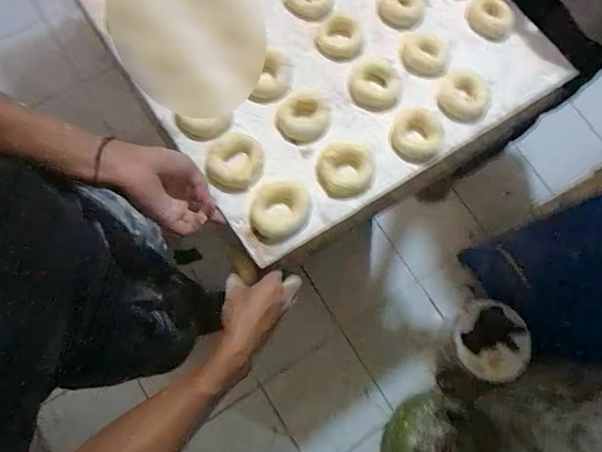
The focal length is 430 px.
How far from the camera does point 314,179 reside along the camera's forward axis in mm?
539

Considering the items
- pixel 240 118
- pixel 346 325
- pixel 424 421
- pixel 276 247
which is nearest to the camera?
pixel 276 247

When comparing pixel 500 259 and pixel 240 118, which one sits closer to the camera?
pixel 240 118

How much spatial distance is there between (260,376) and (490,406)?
0.679 metres

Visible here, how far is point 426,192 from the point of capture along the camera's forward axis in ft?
4.786

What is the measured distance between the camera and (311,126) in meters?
0.561

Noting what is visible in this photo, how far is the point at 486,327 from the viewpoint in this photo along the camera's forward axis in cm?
125.2

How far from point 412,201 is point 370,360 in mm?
548

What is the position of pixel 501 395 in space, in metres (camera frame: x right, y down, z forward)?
(0.549, 0.463, 1.174)

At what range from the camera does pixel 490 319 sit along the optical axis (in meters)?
1.257

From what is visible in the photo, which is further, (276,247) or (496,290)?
(496,290)

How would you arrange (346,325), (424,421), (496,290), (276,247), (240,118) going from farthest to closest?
(346,325) > (496,290) > (424,421) > (240,118) > (276,247)

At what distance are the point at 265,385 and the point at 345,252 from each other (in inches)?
20.01

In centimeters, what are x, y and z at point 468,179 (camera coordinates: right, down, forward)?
(54.9, -15.1, 140.5)

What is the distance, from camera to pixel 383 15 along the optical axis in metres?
0.641

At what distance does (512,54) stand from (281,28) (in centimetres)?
35.6

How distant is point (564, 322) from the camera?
1.143 meters

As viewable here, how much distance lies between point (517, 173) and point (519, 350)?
532mm

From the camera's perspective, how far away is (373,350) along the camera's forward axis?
139.2cm

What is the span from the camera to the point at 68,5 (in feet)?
5.035

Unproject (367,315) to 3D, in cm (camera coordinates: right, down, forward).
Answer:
(22.4, 30.0, 144.1)

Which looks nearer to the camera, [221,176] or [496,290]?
[221,176]

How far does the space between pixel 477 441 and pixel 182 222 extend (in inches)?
41.80
